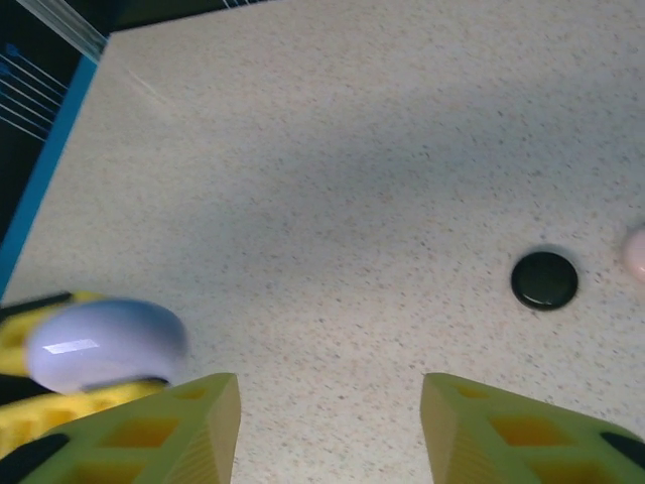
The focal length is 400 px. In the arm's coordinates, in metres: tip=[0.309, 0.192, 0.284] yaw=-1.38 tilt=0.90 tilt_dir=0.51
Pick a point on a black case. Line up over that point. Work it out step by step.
Black case: pixel (543, 278)
Spot straight below the gripper: (446, 399)
Error right in the image ≈ 0.087 m
Error up in the image ≈ 0.089 m
Image right, in the arm's axes = (cos(yaw), sin(yaw)) = (cos(-1.38), sin(-1.38)) = (0.190, -0.982)
Image up, in the arm's axes = (-sin(yaw), cos(yaw)) = (0.982, 0.190)
Move = error right × image right + error up × image up = 0.087 × (0.190, -0.982) + 0.089 × (0.982, 0.190) = (0.104, -0.069) m
Goal = tip + move = (0.309, 0.192) + (0.104, -0.069) = (0.413, 0.123) m
Distance to move = √(0.104² + (-0.069)²) = 0.125 m
Lined up before moving (within 0.02 m)? 0.125 ≥ 0.02, so no
